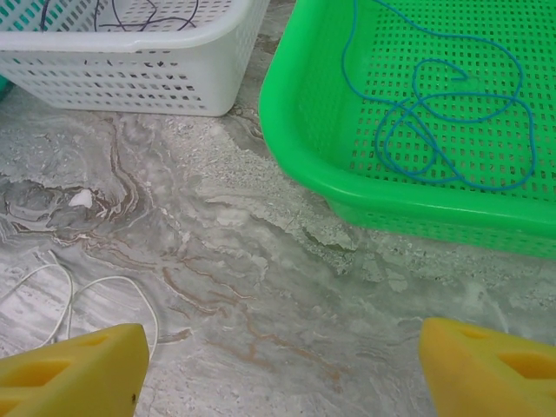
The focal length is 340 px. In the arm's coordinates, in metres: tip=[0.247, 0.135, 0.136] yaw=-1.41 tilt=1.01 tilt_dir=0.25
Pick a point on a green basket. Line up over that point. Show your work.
Green basket: pixel (319, 126)
Going straight down, the gripper lands at: (311, 382)
Offset right in the image ≈ 0.018 m
Offset up in the image ≈ 0.153 m
Image right, in the arm's axes = (cos(yaw), sin(yaw)) = (cos(-1.41), sin(-1.41)) = (0.160, -0.987)
Image up, in the arm's axes = (-sin(yaw), cos(yaw)) = (0.987, 0.160)
Move = offset right * image right + offset up * image up = 0.018 * (0.160, -0.987) + 0.153 * (0.987, 0.160) = (0.154, 0.007) m
Goal = tip + move = (0.247, 0.135) + (0.154, 0.007) = (0.401, 0.142) m
Distance to move = sqrt(0.154^2 + 0.007^2) = 0.154 m
Lined up before moving (within 0.02 m)? 0.154 >= 0.02, so no
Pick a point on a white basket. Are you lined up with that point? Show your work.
White basket: pixel (165, 69)
Going straight down, the gripper lands at: (311, 382)
Offset right in the image ≈ -0.088 m
Offset up in the image ≈ 0.198 m
Image right, in the arm's axes = (cos(yaw), sin(yaw)) = (cos(-1.41), sin(-1.41)) = (0.160, -0.987)
Image up, in the arm's axes = (-sin(yaw), cos(yaw)) = (0.987, 0.160)
Move = offset right * image right + offset up * image up = -0.088 * (0.160, -0.987) + 0.198 * (0.987, 0.160) = (0.181, 0.119) m
Goal = tip + move = (0.247, 0.135) + (0.181, 0.119) = (0.428, 0.254) m
Distance to move = sqrt(0.181^2 + 0.119^2) = 0.217 m
Lined up (within 0.02 m)? 0.217 >= 0.02, so no
